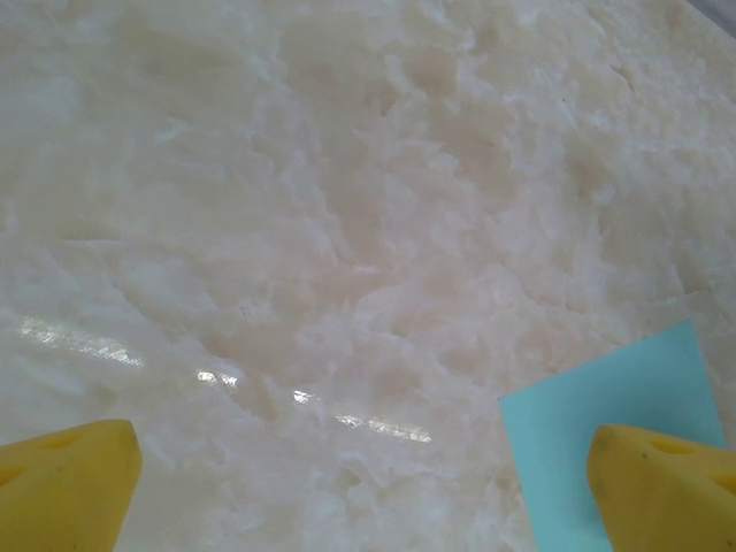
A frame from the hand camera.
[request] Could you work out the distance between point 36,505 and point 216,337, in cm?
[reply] About 14.8 cm, straight-line.
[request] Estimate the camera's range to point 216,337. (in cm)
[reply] 21.3 cm from the camera.
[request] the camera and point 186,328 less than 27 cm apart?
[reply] yes
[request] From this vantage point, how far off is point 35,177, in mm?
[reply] Point 35,177 sits about 193 mm away.
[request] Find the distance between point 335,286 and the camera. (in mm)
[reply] Close to 238 mm.
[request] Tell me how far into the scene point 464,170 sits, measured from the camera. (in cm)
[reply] Looks like 27.9 cm.
